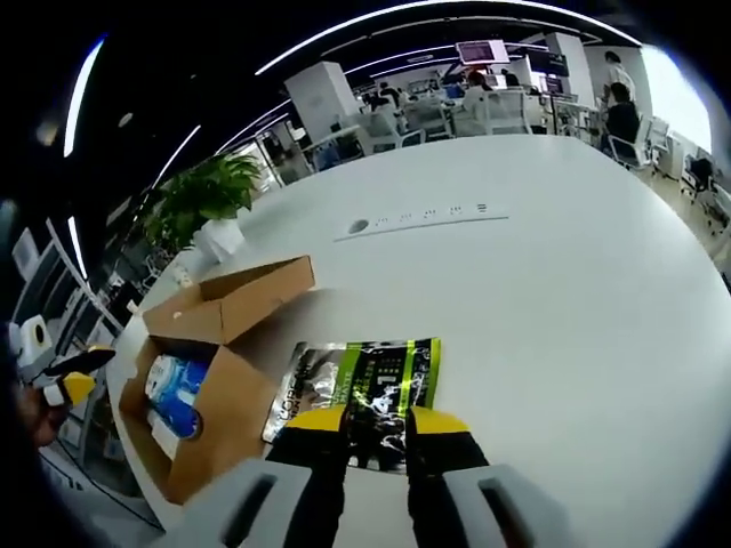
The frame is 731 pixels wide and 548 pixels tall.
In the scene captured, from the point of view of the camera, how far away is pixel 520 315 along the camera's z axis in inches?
7.71

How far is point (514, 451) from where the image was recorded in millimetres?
122

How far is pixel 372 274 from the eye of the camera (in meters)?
0.311

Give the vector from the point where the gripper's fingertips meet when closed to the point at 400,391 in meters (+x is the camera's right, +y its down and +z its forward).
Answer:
(0.009, 0.024, 0.058)

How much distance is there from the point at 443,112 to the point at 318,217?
8.878 ft

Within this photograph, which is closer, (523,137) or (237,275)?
(237,275)

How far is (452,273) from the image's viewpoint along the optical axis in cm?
26.3

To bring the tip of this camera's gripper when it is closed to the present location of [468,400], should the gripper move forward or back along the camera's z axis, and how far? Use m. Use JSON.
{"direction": "forward", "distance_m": 0.037}

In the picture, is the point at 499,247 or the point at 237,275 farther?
the point at 237,275

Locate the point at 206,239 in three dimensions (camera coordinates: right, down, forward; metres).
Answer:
(-0.468, -0.152, 0.531)

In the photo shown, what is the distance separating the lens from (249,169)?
536 millimetres

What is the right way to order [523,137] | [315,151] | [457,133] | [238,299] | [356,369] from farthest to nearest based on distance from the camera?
[315,151] → [457,133] → [523,137] → [356,369] → [238,299]

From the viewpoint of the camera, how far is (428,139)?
2.432m

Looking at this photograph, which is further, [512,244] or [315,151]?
[315,151]

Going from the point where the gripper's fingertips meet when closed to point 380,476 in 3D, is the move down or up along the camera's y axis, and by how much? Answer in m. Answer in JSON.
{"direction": "down", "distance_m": 0.081}

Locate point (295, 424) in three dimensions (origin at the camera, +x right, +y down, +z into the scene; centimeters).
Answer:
(-3.0, 4.9, 7.7)

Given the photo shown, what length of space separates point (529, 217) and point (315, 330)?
331 millimetres

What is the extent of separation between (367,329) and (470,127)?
2.694 metres

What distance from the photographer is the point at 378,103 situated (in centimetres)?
209.7

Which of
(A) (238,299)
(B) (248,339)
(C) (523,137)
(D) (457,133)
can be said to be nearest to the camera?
(A) (238,299)

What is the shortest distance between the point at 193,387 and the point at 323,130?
5.354 metres

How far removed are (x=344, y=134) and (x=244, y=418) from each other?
349.3cm

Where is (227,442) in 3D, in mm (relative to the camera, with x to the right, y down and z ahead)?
(-126, 126, 147)

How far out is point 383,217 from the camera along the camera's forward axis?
1.360 feet

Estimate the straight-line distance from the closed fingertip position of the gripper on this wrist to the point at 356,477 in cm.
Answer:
9.3

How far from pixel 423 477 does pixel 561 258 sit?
0.903ft

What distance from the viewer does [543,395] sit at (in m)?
0.141
